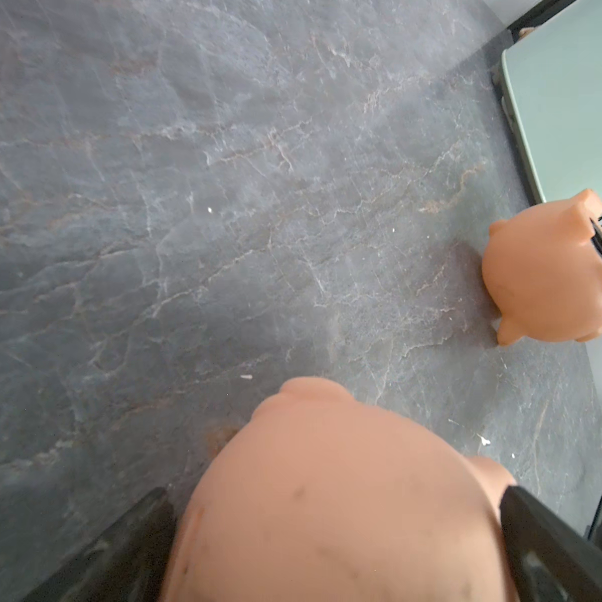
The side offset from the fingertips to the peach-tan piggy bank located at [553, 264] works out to 17.2 cm right.
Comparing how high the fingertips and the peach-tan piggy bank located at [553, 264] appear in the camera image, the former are lower.
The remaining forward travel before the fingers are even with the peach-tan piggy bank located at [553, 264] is 18.6 cm.
